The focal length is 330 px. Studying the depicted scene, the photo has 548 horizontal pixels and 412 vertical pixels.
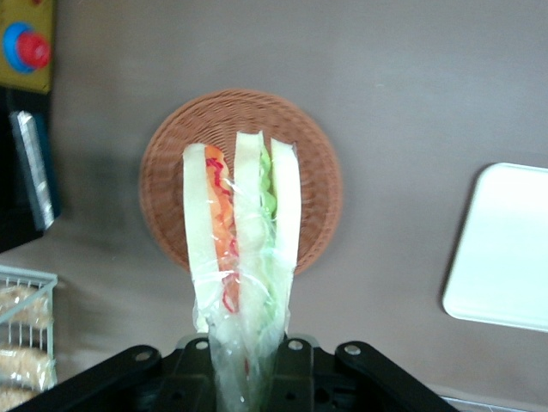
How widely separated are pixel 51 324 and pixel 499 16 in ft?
2.792

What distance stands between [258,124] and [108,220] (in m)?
0.303

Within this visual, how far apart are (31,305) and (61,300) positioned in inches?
2.24

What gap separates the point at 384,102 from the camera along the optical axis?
1.606 feet

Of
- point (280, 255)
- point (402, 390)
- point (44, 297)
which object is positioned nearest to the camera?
point (402, 390)

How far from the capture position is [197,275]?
0.122 metres

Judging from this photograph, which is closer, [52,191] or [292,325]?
[52,191]

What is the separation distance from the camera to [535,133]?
48.6cm

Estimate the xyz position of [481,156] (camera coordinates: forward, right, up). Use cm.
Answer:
(49.9, 31.3, 7.5)

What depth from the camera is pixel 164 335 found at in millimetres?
612

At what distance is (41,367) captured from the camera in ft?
1.964

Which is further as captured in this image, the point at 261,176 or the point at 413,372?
the point at 413,372

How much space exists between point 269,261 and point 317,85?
0.421 m

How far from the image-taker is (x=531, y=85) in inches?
18.57

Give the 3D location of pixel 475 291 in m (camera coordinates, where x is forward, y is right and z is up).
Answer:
(0.547, 0.335, -0.142)

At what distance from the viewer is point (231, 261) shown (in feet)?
0.400

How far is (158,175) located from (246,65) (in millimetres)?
209

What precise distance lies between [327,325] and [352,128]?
33.9cm

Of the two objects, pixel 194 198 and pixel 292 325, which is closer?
pixel 194 198

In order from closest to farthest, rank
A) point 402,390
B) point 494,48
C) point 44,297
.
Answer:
point 402,390 < point 494,48 < point 44,297

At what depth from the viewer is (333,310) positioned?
577 millimetres

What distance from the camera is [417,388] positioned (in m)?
0.092

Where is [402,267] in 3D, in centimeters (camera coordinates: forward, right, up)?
(55.0, 21.4, -10.1)
